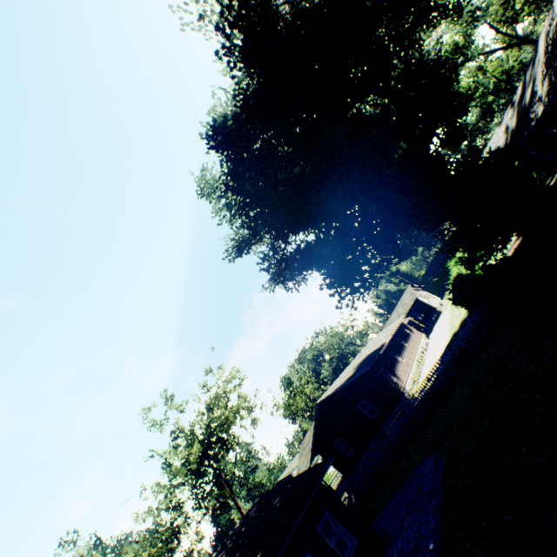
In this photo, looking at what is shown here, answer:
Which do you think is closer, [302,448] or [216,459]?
[216,459]

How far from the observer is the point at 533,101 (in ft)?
51.5

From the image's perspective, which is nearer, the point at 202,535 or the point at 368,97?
the point at 368,97

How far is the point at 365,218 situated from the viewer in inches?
904

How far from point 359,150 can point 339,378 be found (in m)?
22.4

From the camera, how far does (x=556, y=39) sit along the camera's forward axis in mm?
13023

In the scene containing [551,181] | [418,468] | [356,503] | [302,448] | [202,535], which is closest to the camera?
[418,468]

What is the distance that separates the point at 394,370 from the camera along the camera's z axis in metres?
27.2

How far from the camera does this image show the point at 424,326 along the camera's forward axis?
144ft

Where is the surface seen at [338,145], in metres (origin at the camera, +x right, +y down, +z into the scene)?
(4.61, -10.27, 21.55)

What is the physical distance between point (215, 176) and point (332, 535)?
30.2 metres

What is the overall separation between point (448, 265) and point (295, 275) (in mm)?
21445

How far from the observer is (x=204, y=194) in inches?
1155

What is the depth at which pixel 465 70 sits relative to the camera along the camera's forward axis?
48.6m

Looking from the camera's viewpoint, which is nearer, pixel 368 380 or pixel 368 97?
pixel 368 97

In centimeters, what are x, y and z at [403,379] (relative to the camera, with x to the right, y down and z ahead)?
(1176, 947, 2623)

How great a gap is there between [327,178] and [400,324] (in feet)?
88.5

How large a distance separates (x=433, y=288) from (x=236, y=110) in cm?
7286

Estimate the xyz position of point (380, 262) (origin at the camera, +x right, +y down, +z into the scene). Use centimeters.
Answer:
(1068, -168, 2908)

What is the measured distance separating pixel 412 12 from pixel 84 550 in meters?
96.3

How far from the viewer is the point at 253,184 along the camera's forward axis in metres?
24.7

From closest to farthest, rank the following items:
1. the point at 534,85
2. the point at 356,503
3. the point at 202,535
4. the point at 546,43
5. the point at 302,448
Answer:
the point at 546,43, the point at 534,85, the point at 356,503, the point at 302,448, the point at 202,535

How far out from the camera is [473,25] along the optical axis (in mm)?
19094
